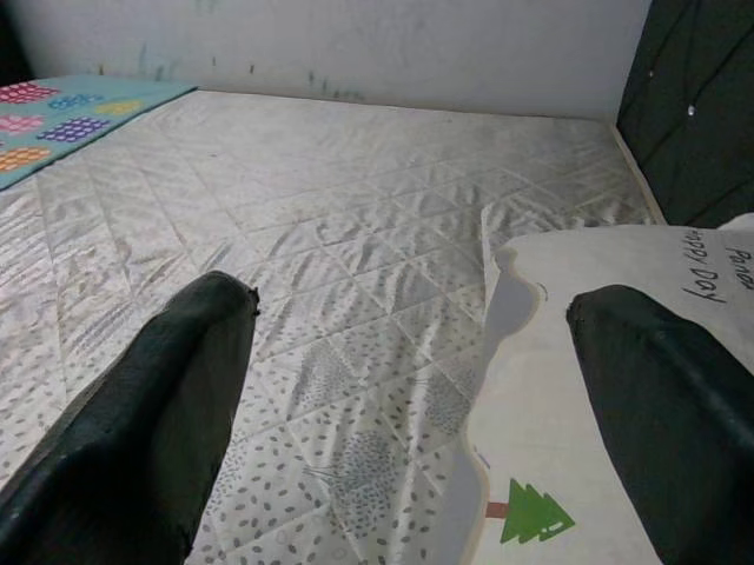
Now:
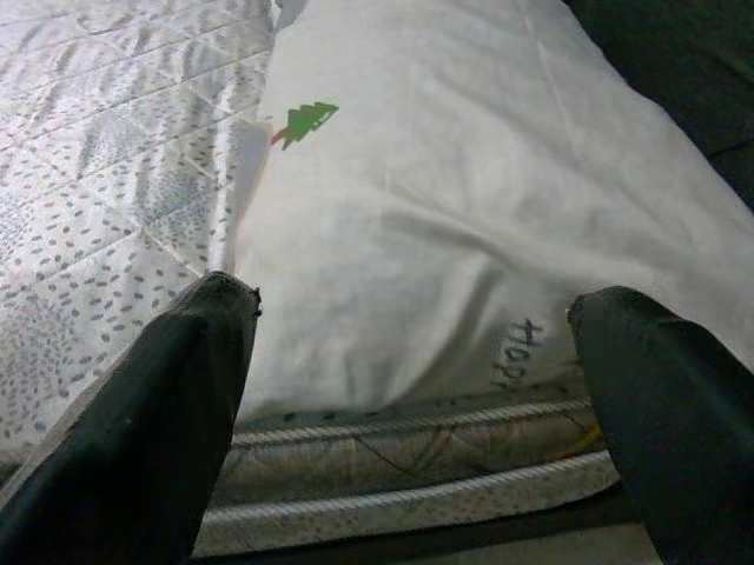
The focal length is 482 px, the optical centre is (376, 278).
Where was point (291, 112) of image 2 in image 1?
[513, 484]
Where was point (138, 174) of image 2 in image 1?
[338, 428]
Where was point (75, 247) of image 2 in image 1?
[271, 512]
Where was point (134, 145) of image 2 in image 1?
[340, 388]
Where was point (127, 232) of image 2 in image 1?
[318, 504]
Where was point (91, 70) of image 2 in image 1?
[318, 287]
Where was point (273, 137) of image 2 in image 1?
[490, 504]
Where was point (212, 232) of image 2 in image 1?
[395, 524]
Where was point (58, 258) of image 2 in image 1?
[254, 522]
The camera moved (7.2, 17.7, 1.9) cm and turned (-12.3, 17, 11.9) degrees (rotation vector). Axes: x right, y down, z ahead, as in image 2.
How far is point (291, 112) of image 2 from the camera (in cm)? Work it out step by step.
Same point in image 1: (513, 484)
Lens distortion: small
Without the rotation = (513, 484) rotated by (12.3, -17, -11.9) degrees = (388, 349)
Parallax in y = 349 - 112 = 237 px
Pixels from centre = 349 - 278 = 71 px
Depth = (focal length * move down - pixels from centre * move ahead) / parallax = (482 * 17.7 - 71 * 1.9) / 237 = (8531.4 - 134.9) / 237 = 8396.5 / 237 = 35.4 cm
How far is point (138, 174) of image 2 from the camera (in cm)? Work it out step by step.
Same point in image 1: (338, 428)
Lens distortion: small
Without the rotation = (338, 428) rotated by (12.3, -17, -11.9) degrees = (215, 345)
Parallax in y = 345 - 174 = 171 px
Pixels from centre = 345 - 278 = 67 px
Depth = (focal length * move down - pixels from centre * move ahead) / parallax = (482 * 17.7 - 67 * 1.9) / 171 = (8531.4 - 127.3) / 171 = 8404.1 / 171 = 49.1 cm
